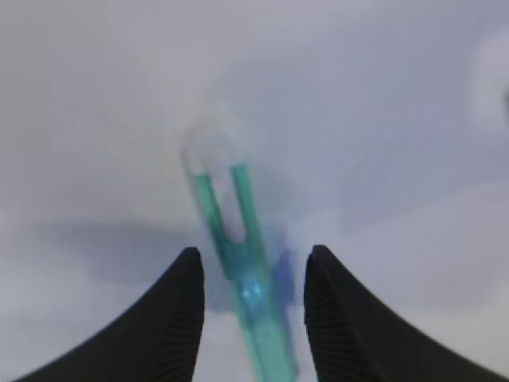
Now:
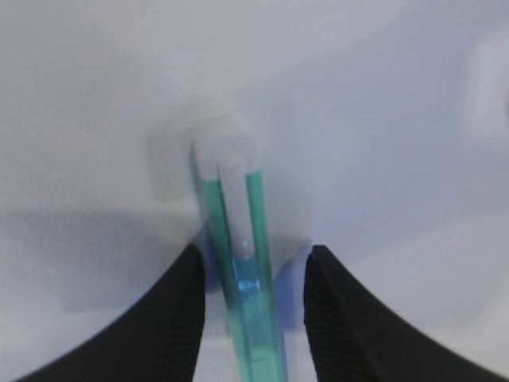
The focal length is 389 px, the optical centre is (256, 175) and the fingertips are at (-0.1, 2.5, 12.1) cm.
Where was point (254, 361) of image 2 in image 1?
[259, 335]
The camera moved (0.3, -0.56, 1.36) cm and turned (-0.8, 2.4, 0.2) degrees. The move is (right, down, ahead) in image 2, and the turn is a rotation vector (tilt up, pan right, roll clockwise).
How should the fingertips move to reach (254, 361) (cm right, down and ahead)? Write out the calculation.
Match in image 1: (259, 335)
Lens distortion: small
Corrected for the turn = (259, 335) rotated by (0.8, -2.4, -0.2) degrees = (243, 329)
Shift in y = 329 − 361 = -32 px
Pixels from centre = 329 − 175 = 154 px
Depth = (focal length × move down − pixels from centre × move ahead) / shift = (389 × (-0.56) − 154 × 1.36) / (-32) = (-217.84 − 209.44) / (-32) = -427.28 / (-32) = 13.4 cm
Right of the camera = (x − centre x) × depth / focal length = (254 − 256) × 13.4 / 389 = -0.1 cm
Down from the camera = (y − centre y) × depth / focal length = (361 − 175) × 13.4 / 389 = 6.4 cm
From the fingertips = (right, down, depth) − fingertips = (-0.1, 6.4, 13.4) − (-0.1, 2.5, 12.1) = (0.0, 3.9, 1.3) cm
Would the fingertips close on that exact spot? no
